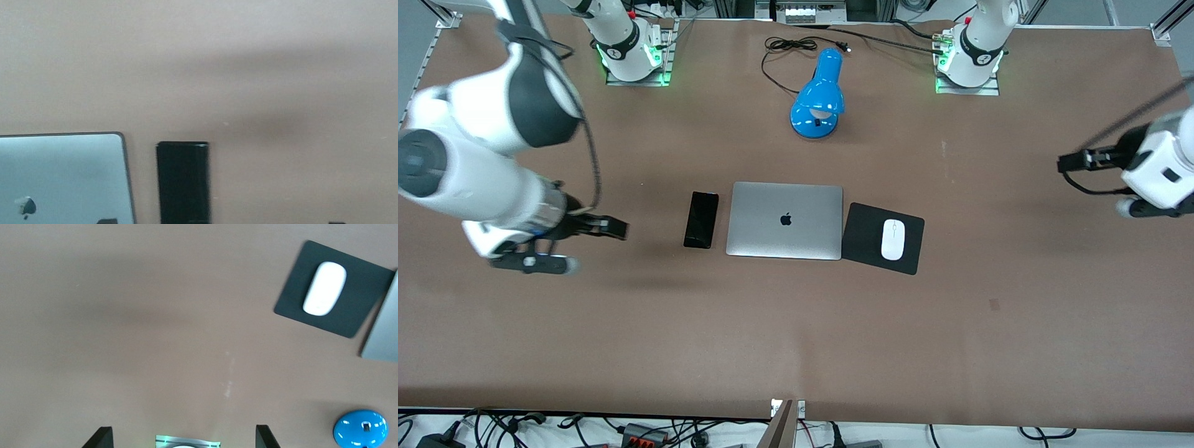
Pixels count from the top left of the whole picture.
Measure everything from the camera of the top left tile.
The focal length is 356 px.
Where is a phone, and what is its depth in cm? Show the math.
Position in the image: (182, 194)
Endpoints: (159, 195), (209, 194)
Size in the image = sqrt((209 - 159)**2 + (195 - 194)**2) = 50 px
Physical size ~ 7.2 cm
Depth = focal length * physical size / size in the image = 356 * 7.2 / 50 = 51.3 cm
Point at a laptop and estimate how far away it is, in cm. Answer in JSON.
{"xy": [43, 201], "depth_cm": 50.9}
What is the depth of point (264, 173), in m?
0.490
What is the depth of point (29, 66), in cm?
47.5
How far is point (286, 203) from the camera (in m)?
0.498
